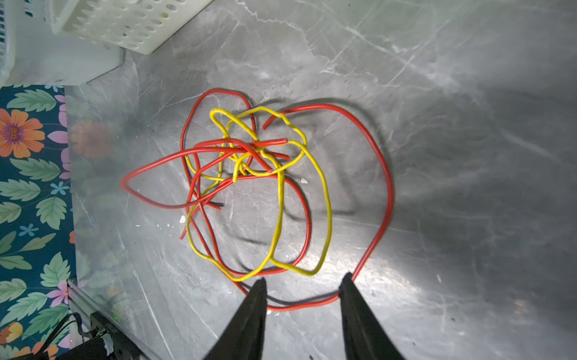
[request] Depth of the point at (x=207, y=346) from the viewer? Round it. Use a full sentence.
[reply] The depth of the point at (x=207, y=346) is 23 cm.
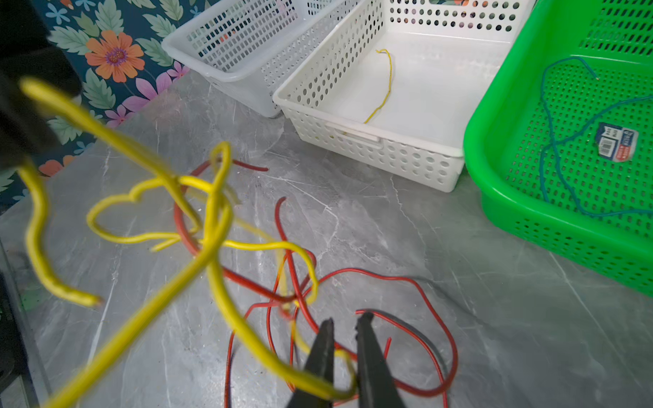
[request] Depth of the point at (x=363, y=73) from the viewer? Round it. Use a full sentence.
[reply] The depth of the point at (x=363, y=73) is 43 cm.
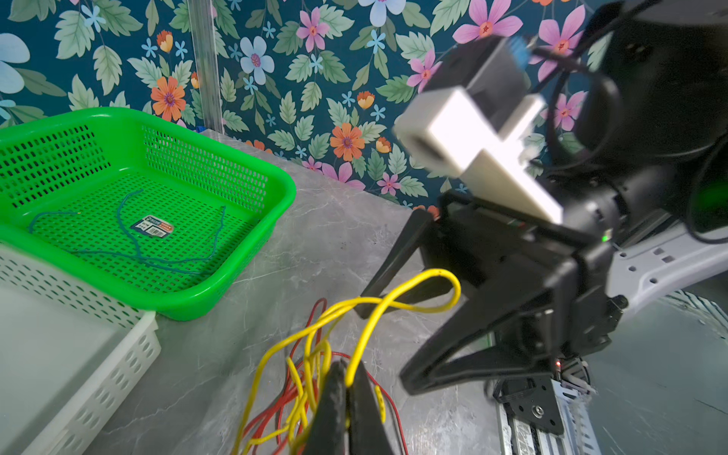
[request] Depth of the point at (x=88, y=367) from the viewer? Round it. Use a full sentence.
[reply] The depth of the point at (x=88, y=367) is 27 cm.
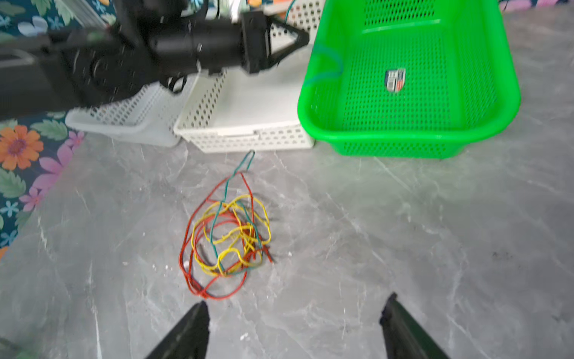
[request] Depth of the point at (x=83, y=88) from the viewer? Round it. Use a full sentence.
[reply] The depth of the point at (x=83, y=88) is 23 cm.
